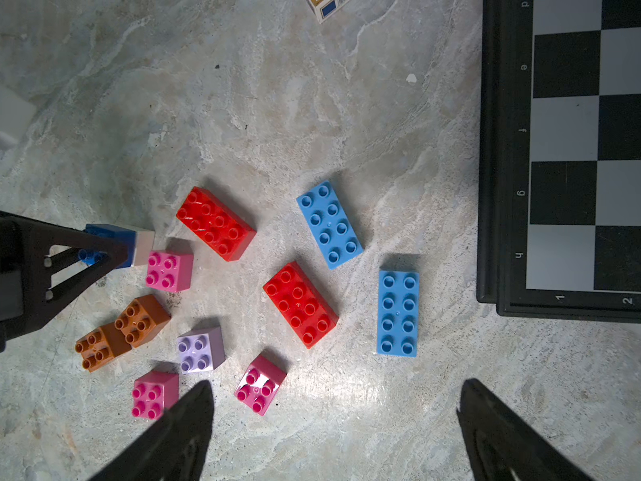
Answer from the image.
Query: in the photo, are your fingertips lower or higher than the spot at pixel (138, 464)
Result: The fingertips are higher in the photo.
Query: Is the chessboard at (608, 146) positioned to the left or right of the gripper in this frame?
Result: Easy: right.
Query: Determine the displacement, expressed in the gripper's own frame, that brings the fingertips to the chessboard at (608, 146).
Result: Shift 17.5 cm right, 6.0 cm up and 11.9 cm forward.
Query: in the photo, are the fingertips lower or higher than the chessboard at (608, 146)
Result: The fingertips are lower in the photo.
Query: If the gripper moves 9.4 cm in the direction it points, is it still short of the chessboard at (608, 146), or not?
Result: yes
